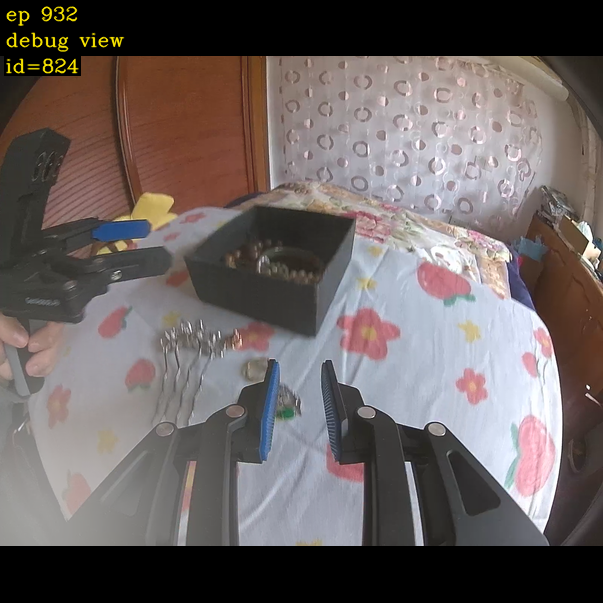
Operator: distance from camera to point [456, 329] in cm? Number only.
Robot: 19.1
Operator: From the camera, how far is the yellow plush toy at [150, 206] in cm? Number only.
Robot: 52.9
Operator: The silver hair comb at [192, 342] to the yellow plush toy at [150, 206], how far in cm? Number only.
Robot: 59.7
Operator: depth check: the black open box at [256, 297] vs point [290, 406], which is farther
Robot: black open box at [256, 297]
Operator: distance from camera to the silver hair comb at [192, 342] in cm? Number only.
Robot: 17.9
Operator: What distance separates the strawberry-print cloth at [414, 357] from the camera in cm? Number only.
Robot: 17.2
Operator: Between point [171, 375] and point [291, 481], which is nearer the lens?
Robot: point [291, 481]
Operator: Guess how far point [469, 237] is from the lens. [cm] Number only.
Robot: 89.8
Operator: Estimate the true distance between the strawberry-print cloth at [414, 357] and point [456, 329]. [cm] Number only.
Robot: 6.5
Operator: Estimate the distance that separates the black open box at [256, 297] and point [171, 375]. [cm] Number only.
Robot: 9.6
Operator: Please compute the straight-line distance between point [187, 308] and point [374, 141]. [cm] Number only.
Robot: 193.4
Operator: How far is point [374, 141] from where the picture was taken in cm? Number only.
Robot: 142.0
